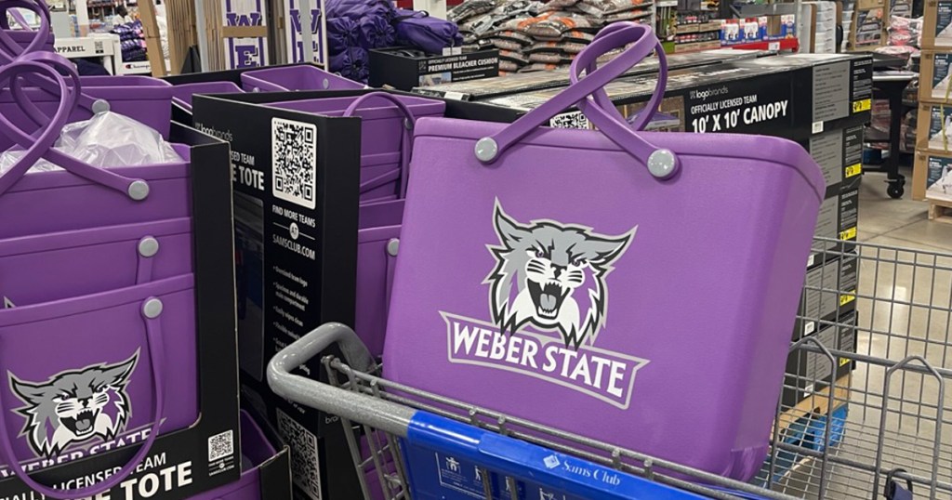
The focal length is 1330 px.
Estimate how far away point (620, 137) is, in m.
1.42
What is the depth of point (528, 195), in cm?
148.6
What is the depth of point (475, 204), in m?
1.53
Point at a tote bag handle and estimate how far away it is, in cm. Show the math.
Position in the image: (592, 108)
Edges: (476, 155), (667, 70)
Size in pixels = sqrt((667 - 476)^2 + (155 - 70)^2) = 209 px
True size ≈ 22.6 cm
Depth = focal length * true size / size in pixels = 1330 * 22.6 / 209 = 143.8 cm
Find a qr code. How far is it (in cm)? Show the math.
Position in the image: (294, 162)
Edges: (290, 120), (298, 203)
Size in pixels = sqrt((298 - 290)^2 + (203 - 120)^2) = 83 px
True size ≈ 11.7 cm
Depth = focal length * true size / size in pixels = 1330 * 11.7 / 83 = 187.5 cm
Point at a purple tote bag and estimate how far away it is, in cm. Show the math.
Position in the image: (604, 274)
Edges: (403, 229), (795, 312)
Size in pixels = sqrt((795 - 403)^2 + (312 - 229)^2) = 401 px
True size ≈ 42.9 cm
Depth = focal length * true size / size in pixels = 1330 * 42.9 / 401 = 142.3 cm
